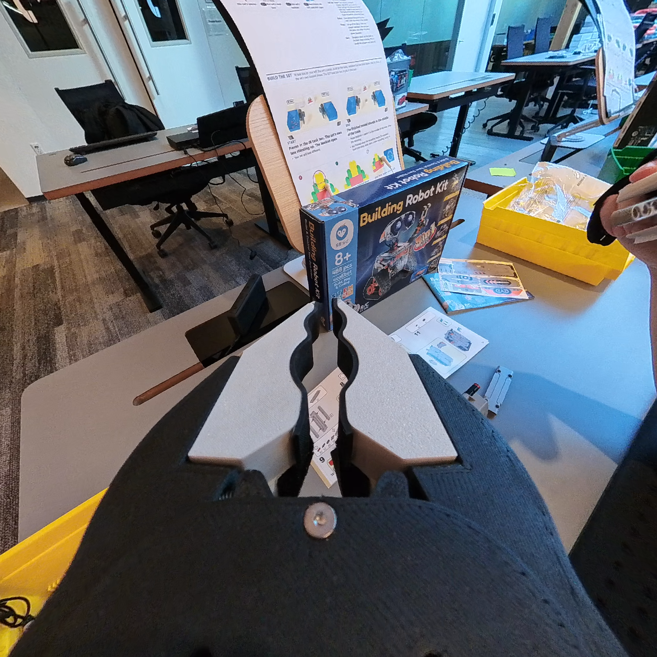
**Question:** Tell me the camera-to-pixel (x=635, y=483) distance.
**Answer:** 31.5 cm

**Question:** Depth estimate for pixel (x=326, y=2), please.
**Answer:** 43.6 cm

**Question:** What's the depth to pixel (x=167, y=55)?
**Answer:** 316.7 cm

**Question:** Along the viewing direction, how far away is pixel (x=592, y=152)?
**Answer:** 106.3 cm

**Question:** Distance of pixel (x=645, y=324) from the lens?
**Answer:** 49.5 cm

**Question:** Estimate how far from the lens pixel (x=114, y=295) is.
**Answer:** 186.6 cm

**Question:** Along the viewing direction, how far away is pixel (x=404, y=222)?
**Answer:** 46.8 cm

